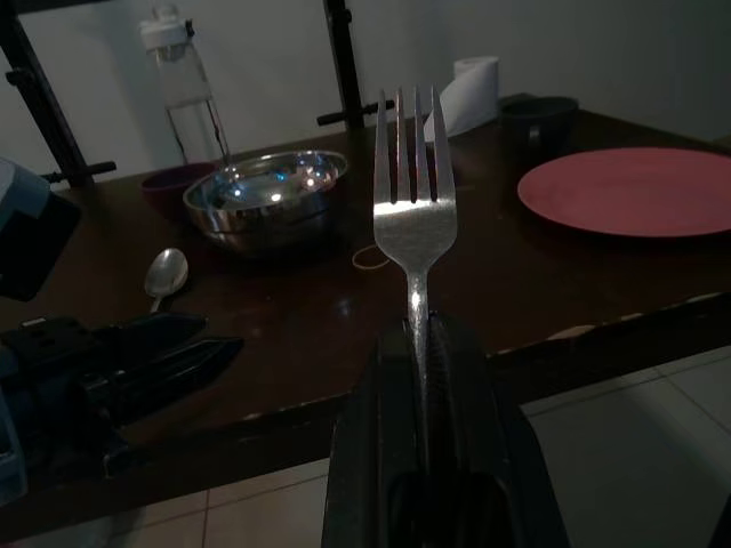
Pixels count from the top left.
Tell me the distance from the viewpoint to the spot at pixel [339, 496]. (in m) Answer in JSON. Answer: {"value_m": 0.07}
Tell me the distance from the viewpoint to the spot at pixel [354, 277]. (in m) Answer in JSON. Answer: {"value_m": 0.40}
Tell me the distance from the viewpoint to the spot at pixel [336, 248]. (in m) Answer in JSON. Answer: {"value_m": 0.45}
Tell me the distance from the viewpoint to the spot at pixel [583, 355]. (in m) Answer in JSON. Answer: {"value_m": 0.28}
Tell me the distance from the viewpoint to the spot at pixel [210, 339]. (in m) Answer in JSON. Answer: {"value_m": 0.27}
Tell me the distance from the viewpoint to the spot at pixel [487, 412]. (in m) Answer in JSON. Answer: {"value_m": 0.07}
